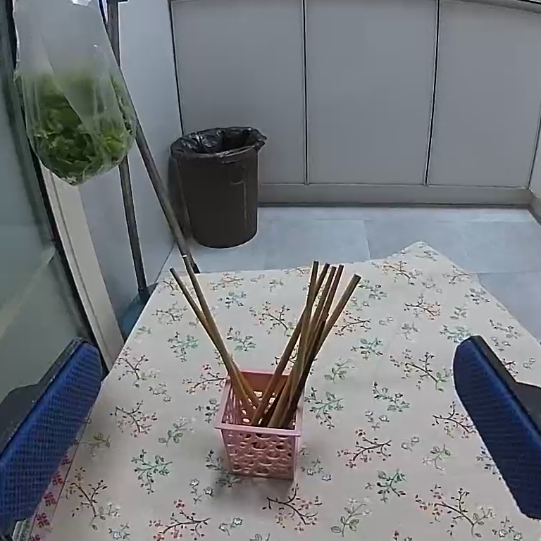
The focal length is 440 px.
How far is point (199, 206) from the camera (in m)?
1.24
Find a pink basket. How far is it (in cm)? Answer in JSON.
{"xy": [253, 450], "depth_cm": 37.8}
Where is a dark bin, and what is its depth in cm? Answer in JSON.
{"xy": [215, 160], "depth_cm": 114.3}
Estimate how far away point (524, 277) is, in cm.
109.6
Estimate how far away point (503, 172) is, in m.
1.38
